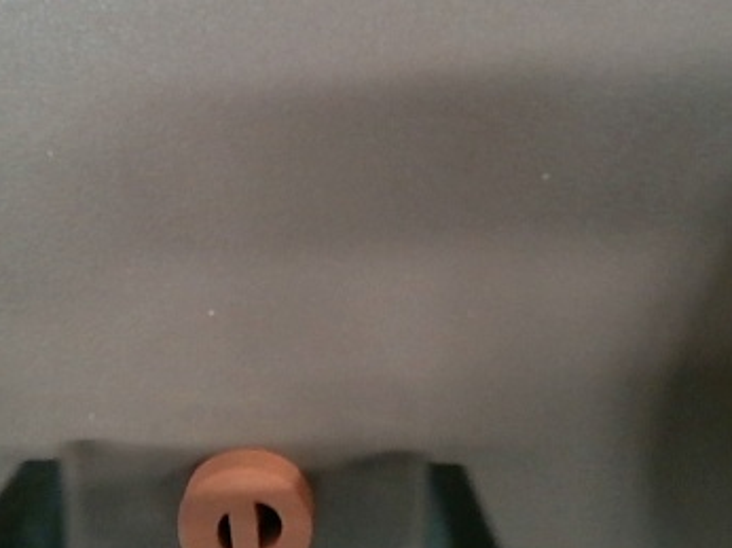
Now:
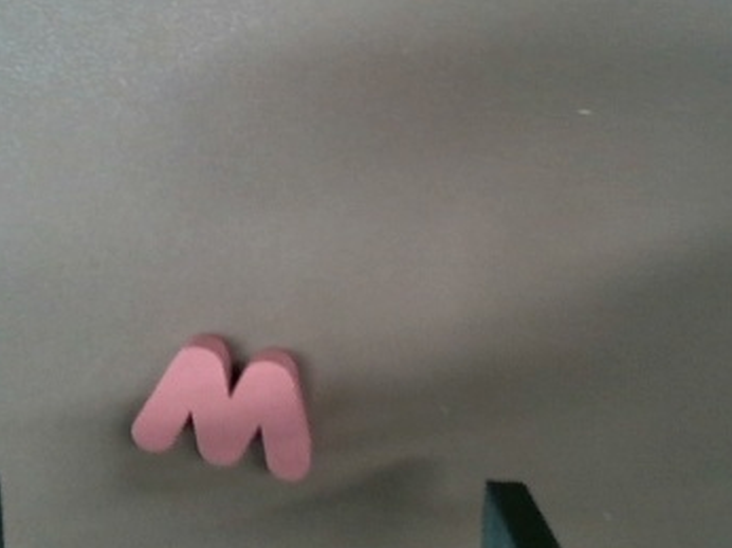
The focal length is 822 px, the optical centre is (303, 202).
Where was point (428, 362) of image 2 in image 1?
[37, 93]
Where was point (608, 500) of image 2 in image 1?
[212, 291]
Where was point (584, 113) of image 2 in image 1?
out of view
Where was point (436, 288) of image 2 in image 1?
[57, 7]
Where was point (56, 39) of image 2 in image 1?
out of view
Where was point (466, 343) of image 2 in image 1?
[82, 78]
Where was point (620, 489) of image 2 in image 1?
[227, 282]
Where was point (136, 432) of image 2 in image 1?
out of view
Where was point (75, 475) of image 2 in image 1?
out of view
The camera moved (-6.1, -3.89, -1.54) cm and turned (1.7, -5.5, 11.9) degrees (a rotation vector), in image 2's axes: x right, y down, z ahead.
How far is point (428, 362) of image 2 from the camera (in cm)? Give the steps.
Match in image 1: (37, 93)
Lens distortion: small
Without the rotation = (37, 93) rotated by (-1.7, 5.5, -11.9) degrees = (108, 168)
Shift in x = 108 - 428 = -320 px
Pixels from centre = 108 - 303 = -195 px
Depth = (focal length · move right - pixels from centre · move ahead) / shift = (822 · (-6.1) - (-195) · (-1.54)) / (-320) = (-5014.2 - 300.3) / (-320) = -5314.5 / (-320) = 16.6 cm
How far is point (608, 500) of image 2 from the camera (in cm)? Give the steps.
Match in image 1: (212, 291)
Lens distortion: small
Without the rotation = (212, 291) rotated by (-1.7, 5.5, -11.9) degrees = (313, 324)
Shift in x = 313 - 608 = -295 px
Pixels from centre = 313 - 303 = 10 px
Depth = (focal length · move right - pixels from centre · move ahead) / shift = (822 · (-6.1) - 10 · (-1.54)) / (-295) = (-5014.2 - (-15.4)) / (-295) = -4998.8 / (-295) = 16.9 cm
